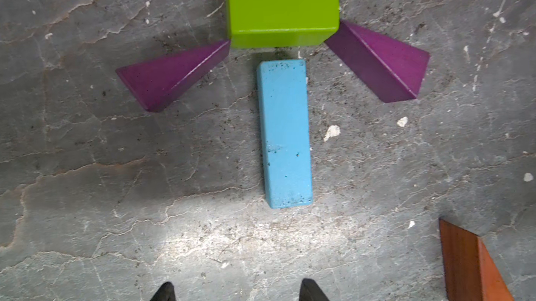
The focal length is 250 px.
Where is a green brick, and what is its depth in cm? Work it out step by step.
Location: (282, 5)
Edges: (228, 10), (338, 9)
Apparent size = sqrt((338 - 228)^2 + (10 - 9)^2) = 110 px
Physical size: about 6.1 cm
Distance = focal length * physical size / apparent size = 250 * 6.1 / 110 = 13.9 cm
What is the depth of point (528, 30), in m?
0.180
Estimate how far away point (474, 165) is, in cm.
18.7
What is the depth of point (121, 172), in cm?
16.6
